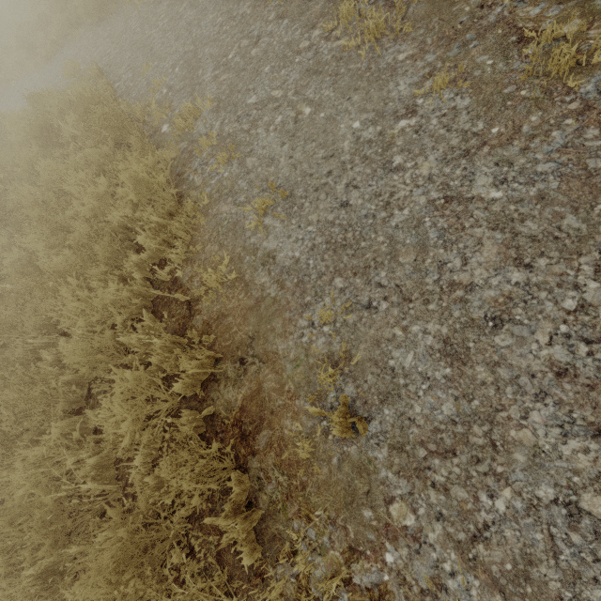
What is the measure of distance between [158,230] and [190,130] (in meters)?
1.86

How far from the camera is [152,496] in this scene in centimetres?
245

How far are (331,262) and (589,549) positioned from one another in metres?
2.21

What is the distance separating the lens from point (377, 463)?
1957 millimetres

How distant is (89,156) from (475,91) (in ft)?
17.2

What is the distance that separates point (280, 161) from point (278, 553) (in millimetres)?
3503

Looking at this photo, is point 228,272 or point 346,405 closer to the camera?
point 346,405

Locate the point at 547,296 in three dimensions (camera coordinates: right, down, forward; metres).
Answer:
(1.49, -0.03, 1.82)

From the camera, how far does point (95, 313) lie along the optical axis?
10.7ft

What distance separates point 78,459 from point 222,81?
5248 mm

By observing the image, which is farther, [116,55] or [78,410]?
[116,55]

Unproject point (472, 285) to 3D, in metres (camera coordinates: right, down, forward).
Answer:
(1.16, -0.10, 2.03)

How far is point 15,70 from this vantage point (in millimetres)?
12820

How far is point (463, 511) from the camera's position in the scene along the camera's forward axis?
1684 millimetres

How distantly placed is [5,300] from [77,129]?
3.53m

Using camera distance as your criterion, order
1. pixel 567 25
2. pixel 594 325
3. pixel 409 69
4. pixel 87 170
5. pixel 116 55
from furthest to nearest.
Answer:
pixel 116 55, pixel 87 170, pixel 409 69, pixel 567 25, pixel 594 325

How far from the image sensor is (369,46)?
3248 millimetres

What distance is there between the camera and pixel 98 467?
2.91 meters

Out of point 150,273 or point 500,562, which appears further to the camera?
point 150,273

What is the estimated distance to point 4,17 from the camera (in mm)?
17922

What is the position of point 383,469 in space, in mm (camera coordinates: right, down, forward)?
(534, 1082, 1930)

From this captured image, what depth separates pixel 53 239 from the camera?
455cm

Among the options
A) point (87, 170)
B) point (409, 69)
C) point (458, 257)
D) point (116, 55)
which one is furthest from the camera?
point (116, 55)
